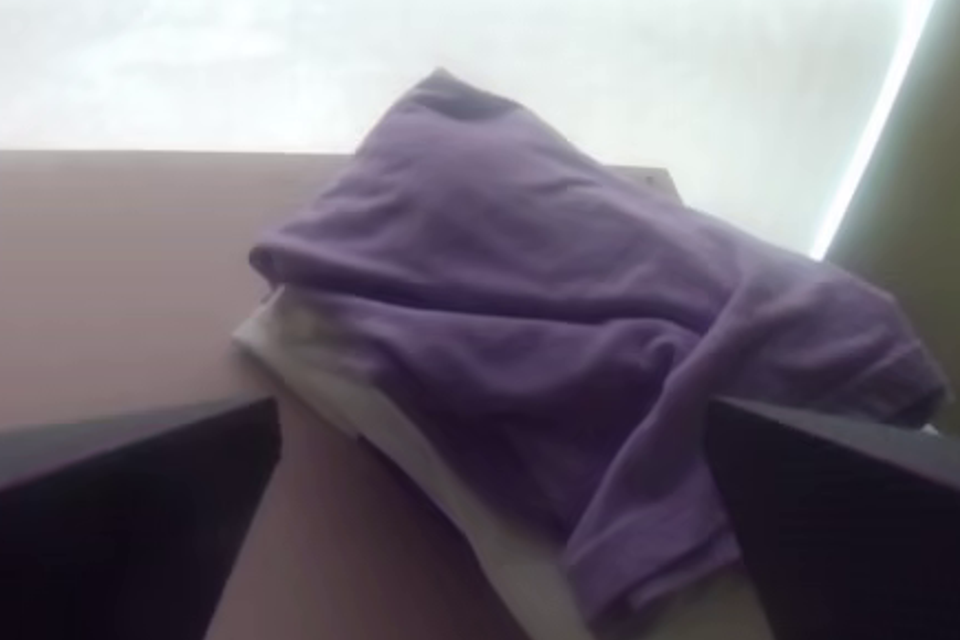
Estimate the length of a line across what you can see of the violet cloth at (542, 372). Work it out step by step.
Real size ~ 14.8 cm
Opposite edges: (449, 460), (708, 217)
Apparent size = sqrt((708 - 449)**2 + (460 - 217)**2) = 355 px
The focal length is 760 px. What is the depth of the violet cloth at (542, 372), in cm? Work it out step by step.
Distance = focal length * real size / apparent size = 760 * 14.8 / 355 = 31.7 cm
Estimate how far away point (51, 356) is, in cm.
40.3
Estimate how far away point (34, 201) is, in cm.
50.8
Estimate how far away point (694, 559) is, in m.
0.225
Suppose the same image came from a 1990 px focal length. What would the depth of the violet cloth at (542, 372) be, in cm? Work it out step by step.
Distance = focal length * real size / apparent size = 1990 * 14.8 / 355 = 83.0 cm
